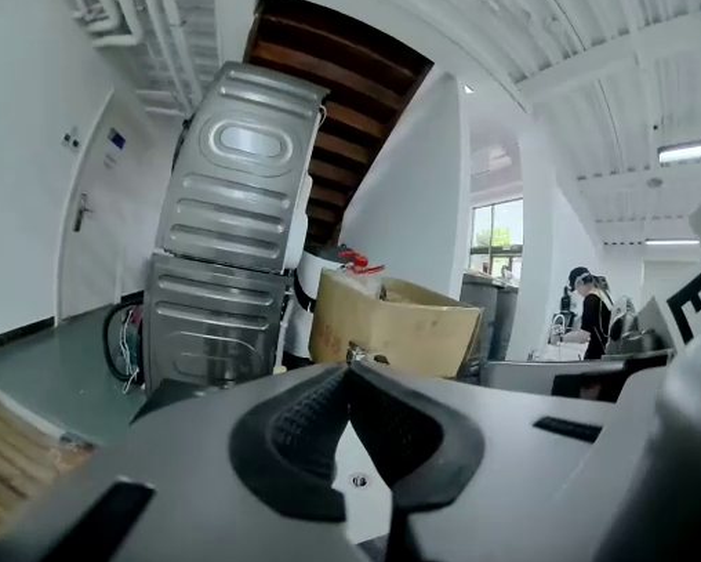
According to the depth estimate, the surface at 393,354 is 64 centimetres from the camera.
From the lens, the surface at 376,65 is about 103 centimetres away.
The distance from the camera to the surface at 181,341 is 61 centimetres.
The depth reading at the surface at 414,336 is 66 centimetres.
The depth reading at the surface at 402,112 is 131 centimetres.
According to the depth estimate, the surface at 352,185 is 196 centimetres from the camera.
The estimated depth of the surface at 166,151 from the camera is 226 centimetres.
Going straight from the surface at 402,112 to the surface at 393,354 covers 171 centimetres.
